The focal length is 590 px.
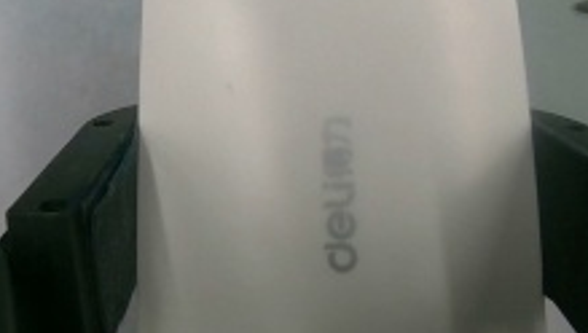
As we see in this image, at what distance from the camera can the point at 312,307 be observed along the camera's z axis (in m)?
0.086

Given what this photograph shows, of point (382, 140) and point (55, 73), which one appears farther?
point (55, 73)

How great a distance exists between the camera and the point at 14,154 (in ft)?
0.488

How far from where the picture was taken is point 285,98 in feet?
0.282

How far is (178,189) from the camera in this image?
8.7 centimetres

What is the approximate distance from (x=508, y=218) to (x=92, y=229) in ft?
0.193

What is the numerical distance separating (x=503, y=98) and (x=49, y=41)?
123 mm

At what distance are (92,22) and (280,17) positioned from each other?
9.4cm

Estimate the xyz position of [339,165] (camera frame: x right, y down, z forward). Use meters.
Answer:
(0.007, 0.000, 0.086)

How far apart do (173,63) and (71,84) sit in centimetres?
8.0

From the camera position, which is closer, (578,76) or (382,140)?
(382,140)

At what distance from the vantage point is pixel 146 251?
89 mm

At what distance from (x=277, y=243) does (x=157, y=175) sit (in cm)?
2.1

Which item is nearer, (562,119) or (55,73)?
(562,119)

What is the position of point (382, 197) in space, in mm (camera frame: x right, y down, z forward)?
(13, 4, 86)

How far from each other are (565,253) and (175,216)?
0.190ft

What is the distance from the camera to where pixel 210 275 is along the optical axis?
0.284 feet

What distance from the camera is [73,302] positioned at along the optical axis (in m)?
0.071

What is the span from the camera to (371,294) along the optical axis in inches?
3.40

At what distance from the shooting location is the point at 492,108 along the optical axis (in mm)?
88

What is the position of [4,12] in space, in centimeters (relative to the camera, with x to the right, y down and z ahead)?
(-8.0, -4.3, 15.7)
